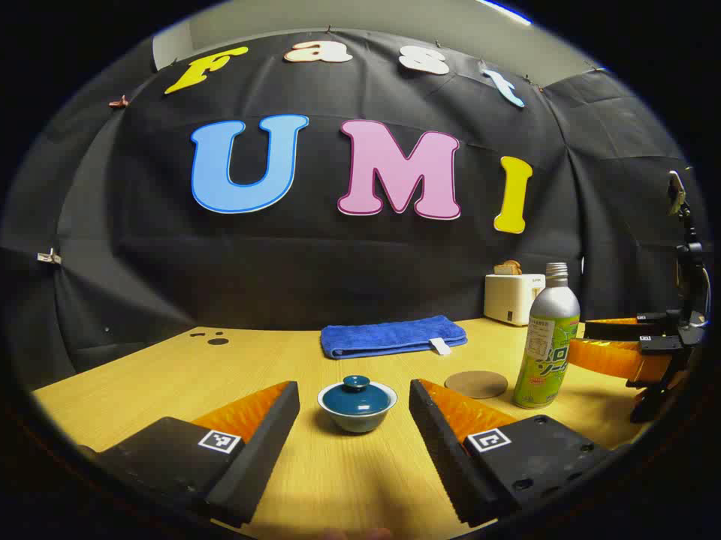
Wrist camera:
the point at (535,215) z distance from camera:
25 in
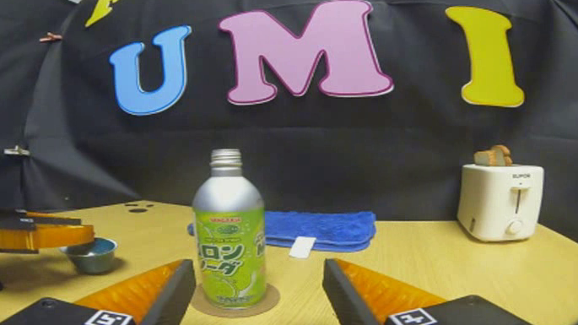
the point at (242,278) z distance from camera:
9 in
